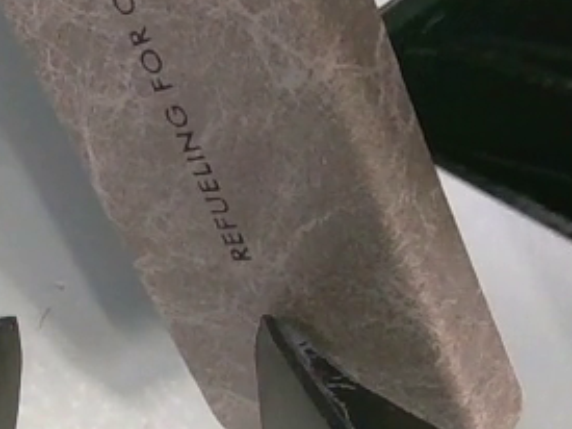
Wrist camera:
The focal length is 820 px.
### Which one's nearer, the lid at column 200, row 69 or point column 63, row 248? Reply in plain English.
The lid at column 200, row 69 is closer to the camera.

### point column 469, row 113 or point column 202, row 303 nearer to camera
Reply in plain English.
Looks like point column 469, row 113.

### Range to point column 373, row 207, in cm? Roughly is fine. Reply in plain English.
Point column 373, row 207 sits about 14 cm away.

